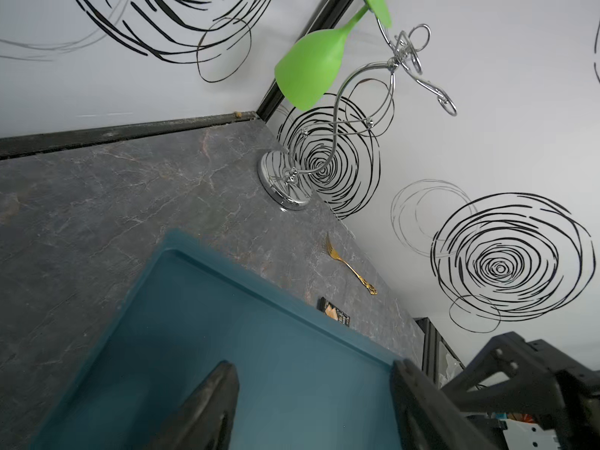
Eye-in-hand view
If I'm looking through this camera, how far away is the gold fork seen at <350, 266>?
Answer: 0.599 metres.
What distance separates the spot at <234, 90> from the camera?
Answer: 0.564 metres.
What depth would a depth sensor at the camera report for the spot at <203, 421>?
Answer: 0.069 metres.
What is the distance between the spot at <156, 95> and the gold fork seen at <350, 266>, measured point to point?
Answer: 0.492 metres.
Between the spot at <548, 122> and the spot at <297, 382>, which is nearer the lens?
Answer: The spot at <297, 382>.
